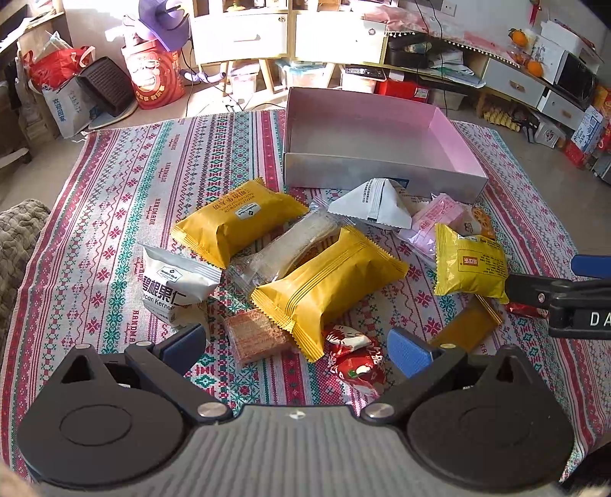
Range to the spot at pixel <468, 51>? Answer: Approx. 90.3 centimeters.
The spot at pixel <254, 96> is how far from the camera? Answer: Approx. 111.1 centimeters.
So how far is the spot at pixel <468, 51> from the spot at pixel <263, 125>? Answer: Approx. 130.5 centimeters.
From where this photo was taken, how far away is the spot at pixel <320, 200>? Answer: Approx. 28.5 centimeters.
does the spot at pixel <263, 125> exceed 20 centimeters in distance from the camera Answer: Yes.
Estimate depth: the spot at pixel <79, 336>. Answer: Approx. 20.7 centimeters.
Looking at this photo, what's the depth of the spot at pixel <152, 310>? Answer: Approx. 19.0 centimeters.
